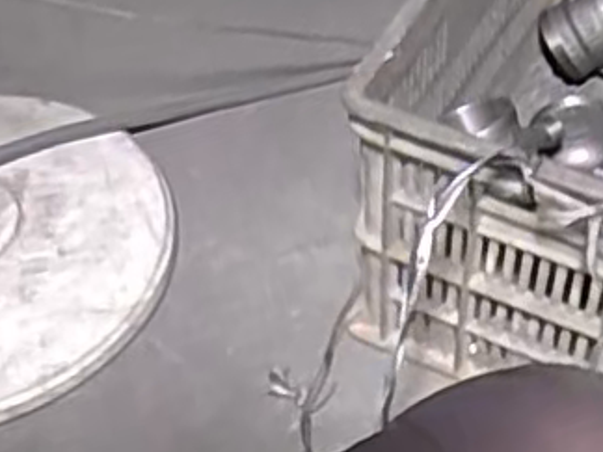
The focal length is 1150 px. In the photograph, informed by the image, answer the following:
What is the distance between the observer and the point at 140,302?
3.184 ft

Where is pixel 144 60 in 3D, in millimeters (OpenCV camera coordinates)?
(-163, -172, 1196)

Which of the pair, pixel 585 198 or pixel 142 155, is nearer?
pixel 585 198

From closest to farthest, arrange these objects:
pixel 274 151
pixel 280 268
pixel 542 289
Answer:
pixel 542 289 < pixel 280 268 < pixel 274 151

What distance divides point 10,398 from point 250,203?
28.8 cm

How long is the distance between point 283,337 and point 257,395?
57 mm

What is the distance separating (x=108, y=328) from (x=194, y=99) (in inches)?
11.37

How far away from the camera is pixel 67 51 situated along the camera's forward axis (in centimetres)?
119.9

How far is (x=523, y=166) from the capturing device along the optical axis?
2.290 feet

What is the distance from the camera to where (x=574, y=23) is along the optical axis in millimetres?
1066

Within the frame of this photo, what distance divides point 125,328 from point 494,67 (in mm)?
397

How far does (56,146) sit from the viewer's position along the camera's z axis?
1.066 metres

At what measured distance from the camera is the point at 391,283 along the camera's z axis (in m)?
0.887

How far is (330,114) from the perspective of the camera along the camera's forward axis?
3.711 ft

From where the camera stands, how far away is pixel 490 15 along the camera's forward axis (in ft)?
3.171

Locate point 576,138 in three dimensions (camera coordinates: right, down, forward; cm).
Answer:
(23.3, -7.4, 96.8)

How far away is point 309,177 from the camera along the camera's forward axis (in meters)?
1.084

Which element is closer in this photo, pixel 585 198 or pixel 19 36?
pixel 585 198

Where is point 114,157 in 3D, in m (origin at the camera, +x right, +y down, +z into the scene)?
(-0.173, -0.064, 1.066)

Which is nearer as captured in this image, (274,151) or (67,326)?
(67,326)

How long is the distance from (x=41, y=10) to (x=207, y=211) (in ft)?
0.980

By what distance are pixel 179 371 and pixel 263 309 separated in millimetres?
90

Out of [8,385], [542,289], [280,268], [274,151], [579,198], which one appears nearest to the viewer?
[579,198]
